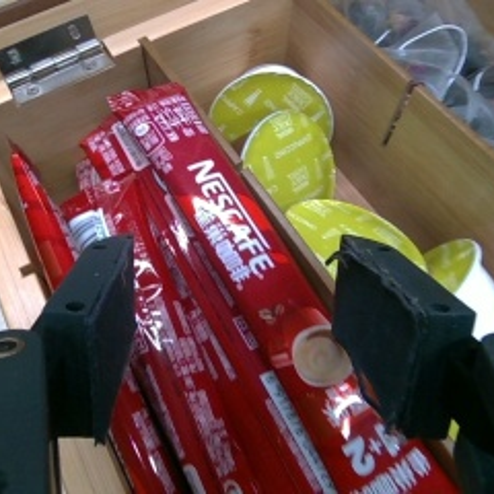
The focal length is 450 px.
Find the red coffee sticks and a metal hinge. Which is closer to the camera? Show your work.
Red coffee sticks: pixel (227, 299), depth ≈ 12.1 cm
Metal hinge: pixel (46, 58), depth ≈ 16.7 cm
Compare the depths: 12.1 < 16.7
Closer: red coffee sticks
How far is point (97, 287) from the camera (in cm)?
7.6
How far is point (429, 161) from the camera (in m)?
0.16
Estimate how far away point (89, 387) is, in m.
0.07
